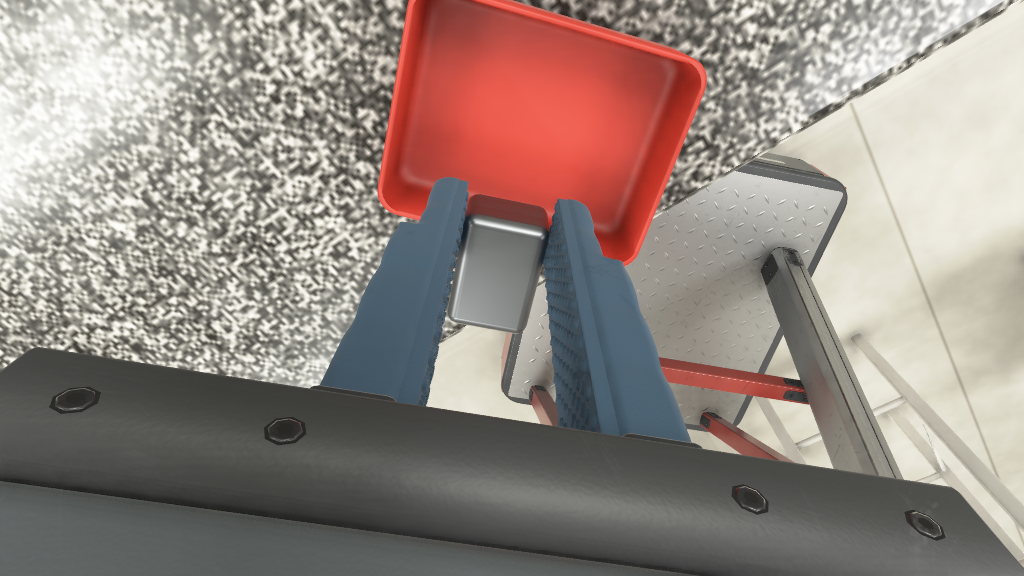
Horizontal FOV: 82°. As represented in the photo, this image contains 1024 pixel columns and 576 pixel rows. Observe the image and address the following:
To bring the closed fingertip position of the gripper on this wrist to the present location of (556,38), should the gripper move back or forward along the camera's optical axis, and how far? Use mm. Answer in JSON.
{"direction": "forward", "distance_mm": 95}

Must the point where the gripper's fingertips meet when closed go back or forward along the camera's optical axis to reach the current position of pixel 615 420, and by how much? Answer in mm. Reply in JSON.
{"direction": "back", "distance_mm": 105}

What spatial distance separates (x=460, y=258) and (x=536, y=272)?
0.088 ft

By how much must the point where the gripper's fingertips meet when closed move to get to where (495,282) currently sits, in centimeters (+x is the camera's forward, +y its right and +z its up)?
(0.0, -0.4, -2.1)

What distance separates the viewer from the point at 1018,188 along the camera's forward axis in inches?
48.79

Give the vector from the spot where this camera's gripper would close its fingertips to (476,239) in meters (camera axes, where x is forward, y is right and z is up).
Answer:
(-0.007, -0.010, -0.007)

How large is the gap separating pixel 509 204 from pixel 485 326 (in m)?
0.045

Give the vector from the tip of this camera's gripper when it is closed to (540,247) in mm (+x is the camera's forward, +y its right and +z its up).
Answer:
(-6, 11, -10)

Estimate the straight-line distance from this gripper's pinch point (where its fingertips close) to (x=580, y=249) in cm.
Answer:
4.9

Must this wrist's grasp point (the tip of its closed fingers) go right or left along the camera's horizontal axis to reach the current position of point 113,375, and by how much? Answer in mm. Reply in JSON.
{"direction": "left", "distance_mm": 48}

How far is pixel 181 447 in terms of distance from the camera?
6.6 cm

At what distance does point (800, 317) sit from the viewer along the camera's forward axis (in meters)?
0.966

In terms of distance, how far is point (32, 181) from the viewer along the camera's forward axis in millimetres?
342

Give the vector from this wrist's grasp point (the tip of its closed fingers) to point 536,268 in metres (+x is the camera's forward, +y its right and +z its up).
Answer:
(-0.002, 0.010, -0.017)

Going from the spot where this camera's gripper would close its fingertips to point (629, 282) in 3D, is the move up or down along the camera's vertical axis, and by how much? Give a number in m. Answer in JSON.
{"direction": "down", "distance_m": 0.022}

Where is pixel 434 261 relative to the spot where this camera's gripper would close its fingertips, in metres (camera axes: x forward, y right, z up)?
(-0.066, -0.017, -0.017)

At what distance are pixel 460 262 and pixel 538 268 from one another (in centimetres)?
2.7

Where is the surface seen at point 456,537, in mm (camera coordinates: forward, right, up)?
(64, -6, -27)

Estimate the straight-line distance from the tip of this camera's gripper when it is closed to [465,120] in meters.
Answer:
0.135

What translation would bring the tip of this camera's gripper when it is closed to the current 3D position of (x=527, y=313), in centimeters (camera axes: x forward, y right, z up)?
(0.8, 0.7, -3.3)
